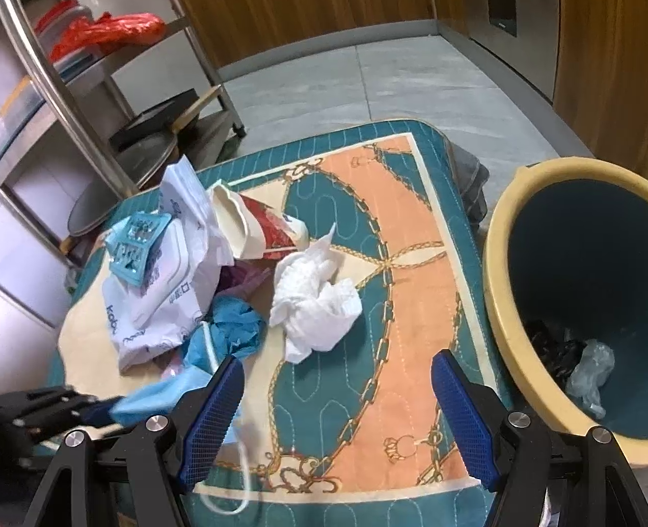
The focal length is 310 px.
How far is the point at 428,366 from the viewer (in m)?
0.181

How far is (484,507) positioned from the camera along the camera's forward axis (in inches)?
4.65

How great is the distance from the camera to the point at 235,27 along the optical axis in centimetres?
122.2

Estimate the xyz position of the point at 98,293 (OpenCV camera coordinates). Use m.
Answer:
(-0.301, 0.036, 0.336)

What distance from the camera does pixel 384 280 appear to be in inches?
9.05

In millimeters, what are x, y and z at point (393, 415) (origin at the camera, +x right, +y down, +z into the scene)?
(41, 91, 171)

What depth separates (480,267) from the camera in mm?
213

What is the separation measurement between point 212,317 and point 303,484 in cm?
12.7

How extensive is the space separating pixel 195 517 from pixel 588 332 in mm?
482

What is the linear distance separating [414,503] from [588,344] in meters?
0.328

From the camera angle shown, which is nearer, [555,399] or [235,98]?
[555,399]

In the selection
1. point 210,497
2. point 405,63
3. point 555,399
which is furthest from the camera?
point 405,63

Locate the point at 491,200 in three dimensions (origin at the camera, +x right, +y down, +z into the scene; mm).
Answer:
(322, -127, 537)

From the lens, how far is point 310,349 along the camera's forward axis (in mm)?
203

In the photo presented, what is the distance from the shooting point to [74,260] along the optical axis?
2.005 feet

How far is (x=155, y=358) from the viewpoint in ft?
0.812

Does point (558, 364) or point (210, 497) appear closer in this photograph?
point (210, 497)

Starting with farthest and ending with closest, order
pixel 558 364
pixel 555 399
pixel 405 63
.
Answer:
pixel 405 63
pixel 558 364
pixel 555 399

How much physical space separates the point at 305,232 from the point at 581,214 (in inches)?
10.62

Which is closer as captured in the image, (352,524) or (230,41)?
(352,524)

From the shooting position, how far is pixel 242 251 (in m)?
0.205

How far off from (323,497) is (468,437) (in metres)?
0.125

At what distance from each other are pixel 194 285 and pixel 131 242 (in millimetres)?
121
